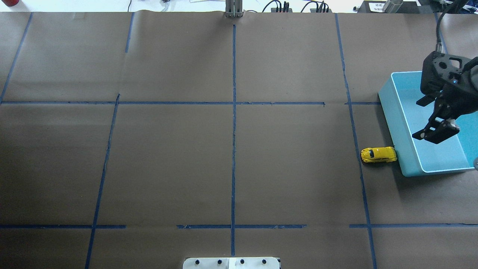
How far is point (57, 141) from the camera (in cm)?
84.3
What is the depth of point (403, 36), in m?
1.00
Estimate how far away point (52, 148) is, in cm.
82.9
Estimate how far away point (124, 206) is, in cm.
77.1
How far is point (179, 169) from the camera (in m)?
0.82
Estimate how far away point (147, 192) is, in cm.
78.9
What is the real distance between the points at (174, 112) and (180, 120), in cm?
3.8
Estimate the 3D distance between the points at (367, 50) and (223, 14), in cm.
56.7
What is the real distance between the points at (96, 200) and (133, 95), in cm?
35.5
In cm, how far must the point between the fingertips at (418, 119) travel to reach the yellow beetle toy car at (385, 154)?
20.5
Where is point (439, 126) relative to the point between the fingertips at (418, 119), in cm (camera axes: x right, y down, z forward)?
-2.6, 2.0, -9.9
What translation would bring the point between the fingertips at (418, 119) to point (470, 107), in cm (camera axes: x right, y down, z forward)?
-0.2, -1.5, -14.1
